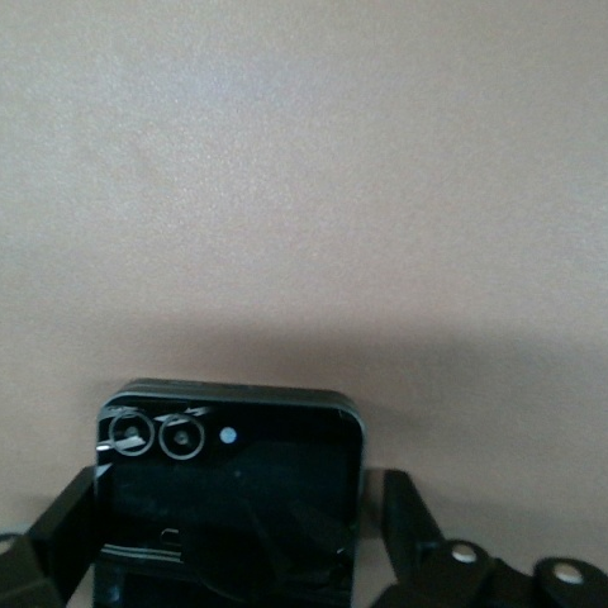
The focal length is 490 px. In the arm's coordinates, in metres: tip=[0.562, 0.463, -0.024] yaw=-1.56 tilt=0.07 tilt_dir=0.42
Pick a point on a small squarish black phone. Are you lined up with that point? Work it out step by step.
Small squarish black phone: at (234, 495)
Spot straight below the gripper: (249, 484)
Offset right in the image ≈ 0.000 m
Offset up in the image ≈ 0.013 m (measured parallel to the ground, though from here the point appears below the landing spot)
Image right, in the arm's axes = (cos(yaw), sin(yaw)) = (cos(-1.56), sin(-1.56)) = (0.011, -1.000)
Image up, in the arm's axes = (-sin(yaw), cos(yaw)) = (1.000, 0.011)
Move = offset right · image right + offset up · image up = 0.000 · (0.011, -1.000) + 0.013 · (1.000, 0.011) = (0.013, 0.000) m
Target = tip + move = (0.562, 0.463) + (0.013, 0.000) = (0.575, 0.463) m
Length of the move = √(0.013² + 0.000²) = 0.013 m
Lined up (within 0.02 m)? 0.013 < 0.02, so yes
